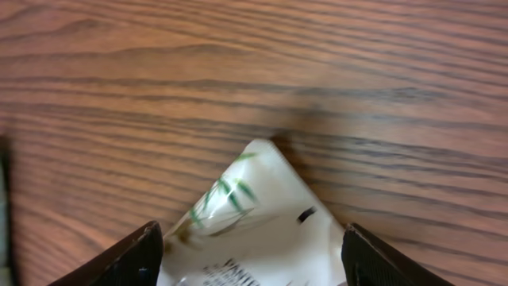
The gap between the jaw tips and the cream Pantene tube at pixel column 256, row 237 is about 0.3 in.
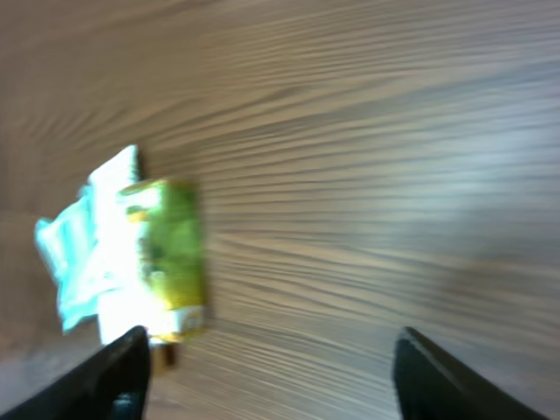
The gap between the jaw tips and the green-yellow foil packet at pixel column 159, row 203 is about 9.1 in.
